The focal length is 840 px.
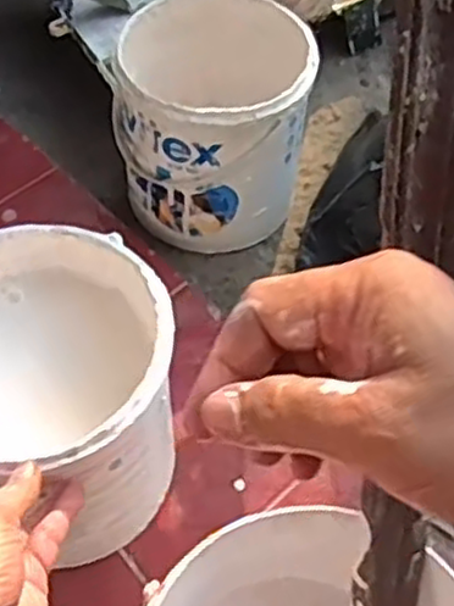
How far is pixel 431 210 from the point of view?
344mm

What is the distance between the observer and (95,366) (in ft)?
1.968

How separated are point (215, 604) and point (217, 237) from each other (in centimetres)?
36.8

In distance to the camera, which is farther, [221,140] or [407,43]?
[221,140]

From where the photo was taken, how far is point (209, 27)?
2.616 ft

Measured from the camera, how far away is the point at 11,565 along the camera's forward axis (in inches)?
15.95

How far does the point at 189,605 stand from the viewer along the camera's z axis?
54.1 centimetres

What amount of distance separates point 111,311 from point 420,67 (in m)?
0.341

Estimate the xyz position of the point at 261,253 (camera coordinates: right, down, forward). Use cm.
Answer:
(3.4, -5.0, 83.0)

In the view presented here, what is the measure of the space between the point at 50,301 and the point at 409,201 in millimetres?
330

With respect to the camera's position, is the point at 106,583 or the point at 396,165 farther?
the point at 106,583

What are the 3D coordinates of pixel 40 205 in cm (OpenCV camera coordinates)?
(-18.4, -9.7, 81.7)

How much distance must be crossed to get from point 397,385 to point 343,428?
18 mm

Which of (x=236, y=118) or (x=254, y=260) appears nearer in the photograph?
(x=236, y=118)

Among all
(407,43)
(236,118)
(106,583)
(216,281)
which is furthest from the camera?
(216,281)

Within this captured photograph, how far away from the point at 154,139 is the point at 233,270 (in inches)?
6.32

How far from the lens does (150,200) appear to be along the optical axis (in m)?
0.802

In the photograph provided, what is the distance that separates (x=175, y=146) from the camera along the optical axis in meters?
0.724

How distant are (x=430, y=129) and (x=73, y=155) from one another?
0.641 meters

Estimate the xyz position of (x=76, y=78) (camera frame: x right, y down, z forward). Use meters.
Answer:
(-0.174, -0.260, 0.946)

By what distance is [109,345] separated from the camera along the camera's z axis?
59.9 centimetres

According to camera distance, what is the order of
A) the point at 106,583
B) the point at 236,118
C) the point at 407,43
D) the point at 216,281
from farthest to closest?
the point at 216,281
the point at 236,118
the point at 106,583
the point at 407,43

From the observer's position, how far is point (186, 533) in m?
0.620
